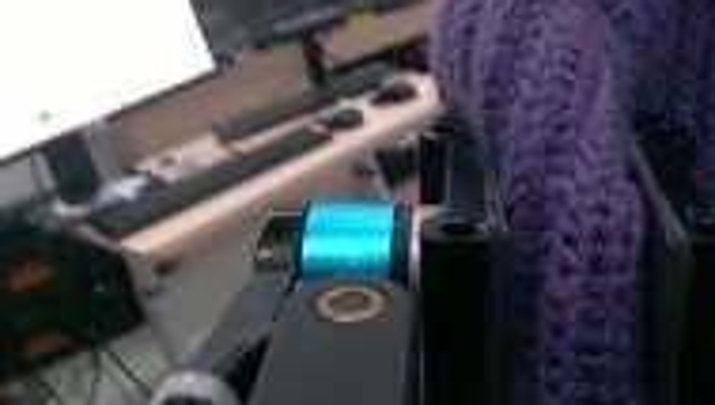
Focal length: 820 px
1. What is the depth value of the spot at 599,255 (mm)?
85 mm.
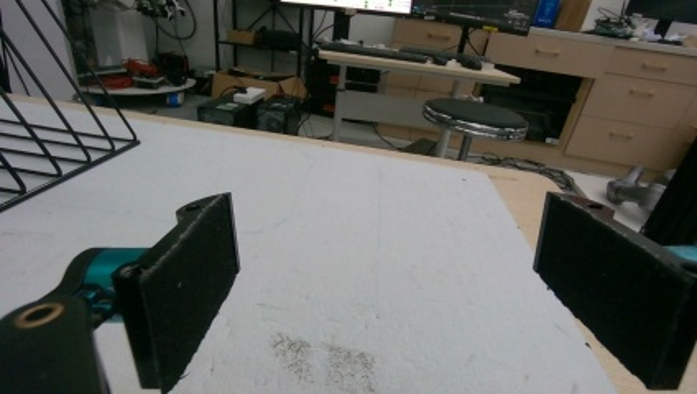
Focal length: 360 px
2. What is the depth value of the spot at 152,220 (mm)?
255 mm.
